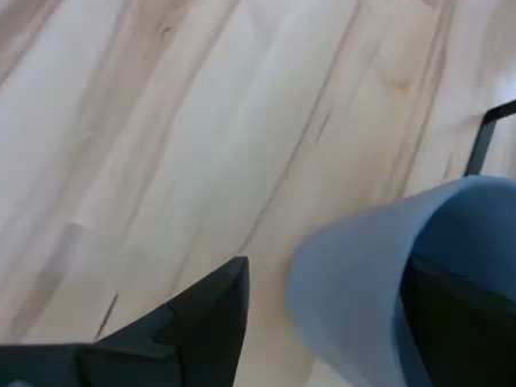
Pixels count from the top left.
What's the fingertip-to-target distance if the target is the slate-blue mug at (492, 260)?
77 millimeters
